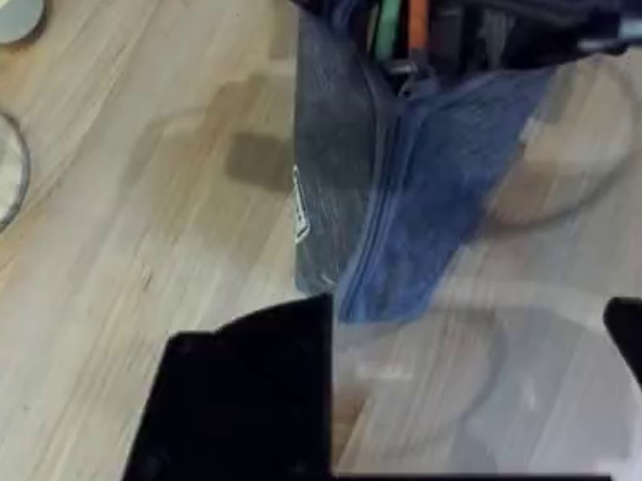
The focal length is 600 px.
Operator: What depth would a depth sensor at the camera report for the surface at 83,198? No need to be exact. Reply in plain English.
Robot: 380 millimetres, roughly.
Operator: Quick one: depth of the surface at 335,158? No need to be exact. Reply in plain English.
Robot: The surface at 335,158 sits about 308 millimetres away.
Operator: Estimate how far from the lens the surface at 37,370 is. No need to be exact. Reply in plain English.
Robot: The camera is 359 millimetres from the surface at 37,370.
Operator: How far is the surface at 37,370 away from the surface at 574,314? No need to be exact. Reply in plain English.
Robot: Close to 311 millimetres.
Operator: Please estimate how far the surface at 284,121 lies from the surface at 335,158. No need to be exact. Reply in plain English.
Robot: That's roughly 80 millimetres.
